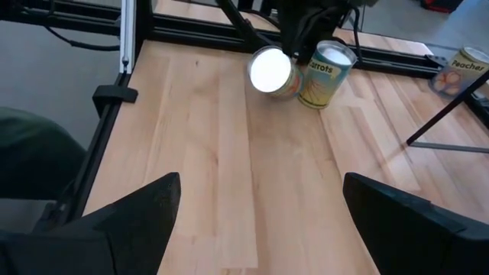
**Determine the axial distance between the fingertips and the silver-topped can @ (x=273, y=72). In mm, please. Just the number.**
285

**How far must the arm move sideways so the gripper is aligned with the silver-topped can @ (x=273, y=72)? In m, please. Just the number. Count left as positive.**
-0.034

